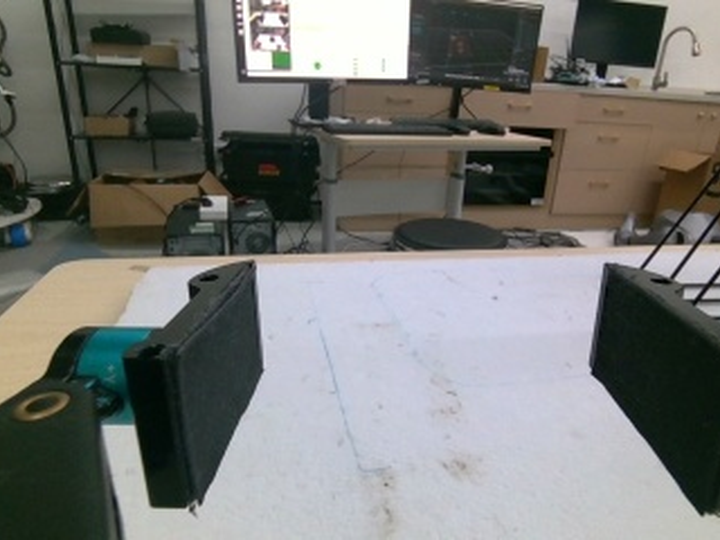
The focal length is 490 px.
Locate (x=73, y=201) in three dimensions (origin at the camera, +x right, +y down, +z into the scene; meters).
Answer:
(-1.573, -0.377, 2.740)

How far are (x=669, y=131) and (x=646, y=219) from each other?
55.3 centimetres

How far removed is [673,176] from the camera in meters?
2.774

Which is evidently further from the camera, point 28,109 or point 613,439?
point 28,109

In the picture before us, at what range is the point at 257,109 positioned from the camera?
118.16 inches

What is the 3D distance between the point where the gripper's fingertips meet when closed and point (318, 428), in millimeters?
146

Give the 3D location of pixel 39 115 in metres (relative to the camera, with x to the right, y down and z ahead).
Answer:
(-1.786, -0.860, 2.787)

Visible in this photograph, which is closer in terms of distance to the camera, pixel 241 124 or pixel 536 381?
pixel 536 381

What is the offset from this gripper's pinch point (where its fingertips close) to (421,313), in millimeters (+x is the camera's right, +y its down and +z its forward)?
(31, 25, 245)

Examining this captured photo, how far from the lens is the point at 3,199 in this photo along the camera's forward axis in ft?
7.848

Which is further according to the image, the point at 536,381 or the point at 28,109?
the point at 28,109

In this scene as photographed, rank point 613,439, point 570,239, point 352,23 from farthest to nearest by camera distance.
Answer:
point 570,239, point 352,23, point 613,439

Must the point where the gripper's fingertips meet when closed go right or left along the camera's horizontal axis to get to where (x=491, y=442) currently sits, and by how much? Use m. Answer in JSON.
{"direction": "right", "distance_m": 0.049}

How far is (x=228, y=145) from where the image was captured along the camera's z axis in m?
2.765

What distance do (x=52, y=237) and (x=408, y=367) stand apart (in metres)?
2.716

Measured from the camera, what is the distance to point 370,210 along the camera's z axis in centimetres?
203.7

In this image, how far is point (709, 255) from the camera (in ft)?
1.705

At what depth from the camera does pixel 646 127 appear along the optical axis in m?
2.860

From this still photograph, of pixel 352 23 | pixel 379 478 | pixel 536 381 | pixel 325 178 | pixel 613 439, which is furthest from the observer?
pixel 325 178

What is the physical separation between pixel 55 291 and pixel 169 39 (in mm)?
2872

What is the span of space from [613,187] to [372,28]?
2011 mm

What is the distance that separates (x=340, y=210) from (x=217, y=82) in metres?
1.499

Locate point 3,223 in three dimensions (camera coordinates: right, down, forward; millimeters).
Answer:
(-1593, -206, 2241)

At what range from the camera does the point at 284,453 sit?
22.0cm

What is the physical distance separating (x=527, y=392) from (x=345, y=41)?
164.5 cm

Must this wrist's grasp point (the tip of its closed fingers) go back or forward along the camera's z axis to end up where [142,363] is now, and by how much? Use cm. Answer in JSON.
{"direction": "back", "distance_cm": 4.5}

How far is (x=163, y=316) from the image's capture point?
34.2 centimetres
